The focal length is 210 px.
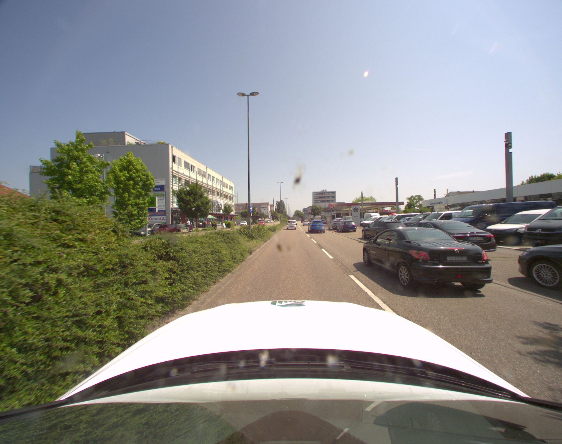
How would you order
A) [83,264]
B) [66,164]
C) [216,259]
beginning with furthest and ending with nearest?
[66,164] > [216,259] > [83,264]

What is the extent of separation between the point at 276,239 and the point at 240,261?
988cm

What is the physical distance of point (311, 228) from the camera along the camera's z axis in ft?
82.0

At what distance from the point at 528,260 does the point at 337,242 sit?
1054 centimetres

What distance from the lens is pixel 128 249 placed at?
257 centimetres

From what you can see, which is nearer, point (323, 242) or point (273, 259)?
point (273, 259)

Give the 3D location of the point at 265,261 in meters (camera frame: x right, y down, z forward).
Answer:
(-0.73, 1.54, 7.99)

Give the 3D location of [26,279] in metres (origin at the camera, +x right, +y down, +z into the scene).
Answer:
(-1.93, 0.43, 1.56)

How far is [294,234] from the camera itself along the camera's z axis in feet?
80.3

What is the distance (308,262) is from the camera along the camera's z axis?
8.01m

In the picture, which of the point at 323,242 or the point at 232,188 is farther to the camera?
the point at 232,188

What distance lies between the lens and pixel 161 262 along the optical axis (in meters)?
3.06

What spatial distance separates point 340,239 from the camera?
1720 centimetres

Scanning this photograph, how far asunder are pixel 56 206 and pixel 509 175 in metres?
23.1

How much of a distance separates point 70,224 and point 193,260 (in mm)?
1810

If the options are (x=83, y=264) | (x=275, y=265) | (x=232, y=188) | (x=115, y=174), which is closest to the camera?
(x=83, y=264)

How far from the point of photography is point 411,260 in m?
4.45

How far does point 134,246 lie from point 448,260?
5.14 m

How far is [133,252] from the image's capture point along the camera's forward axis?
2.51 metres

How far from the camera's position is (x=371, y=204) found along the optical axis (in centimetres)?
6014

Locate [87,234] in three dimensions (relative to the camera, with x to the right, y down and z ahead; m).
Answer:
(-2.10, 0.15, 2.24)

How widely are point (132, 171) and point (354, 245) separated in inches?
743

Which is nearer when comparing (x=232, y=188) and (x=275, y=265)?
(x=275, y=265)
